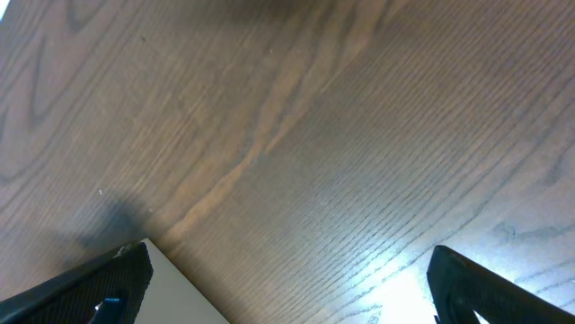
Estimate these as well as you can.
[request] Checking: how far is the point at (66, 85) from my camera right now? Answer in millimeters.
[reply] The point at (66, 85) sits about 335 millimeters away.
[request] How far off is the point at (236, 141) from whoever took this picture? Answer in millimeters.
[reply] Approximately 288 millimeters.
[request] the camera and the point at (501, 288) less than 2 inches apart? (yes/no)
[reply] no
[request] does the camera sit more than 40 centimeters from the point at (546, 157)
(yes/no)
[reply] no
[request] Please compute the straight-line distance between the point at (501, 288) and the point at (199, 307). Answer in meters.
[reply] Around 0.312 meters, point to point.
